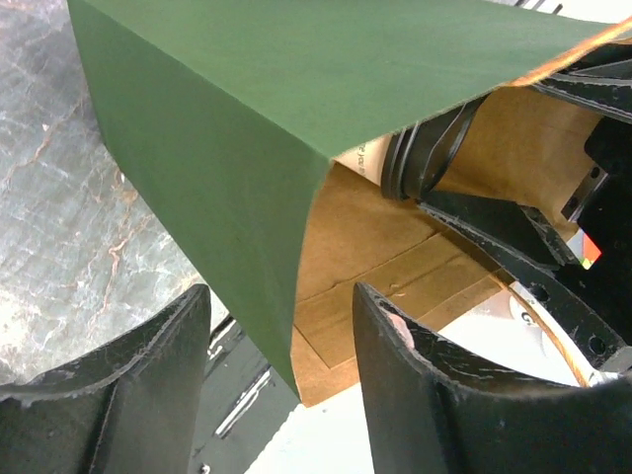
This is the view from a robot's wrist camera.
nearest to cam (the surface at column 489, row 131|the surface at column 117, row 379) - the surface at column 117, row 379
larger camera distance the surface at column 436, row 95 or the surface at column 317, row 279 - the surface at column 317, row 279
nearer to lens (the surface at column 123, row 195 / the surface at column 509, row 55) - the surface at column 509, row 55
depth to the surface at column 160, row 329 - 9.7 cm
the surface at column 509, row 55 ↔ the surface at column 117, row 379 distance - 13.6 cm
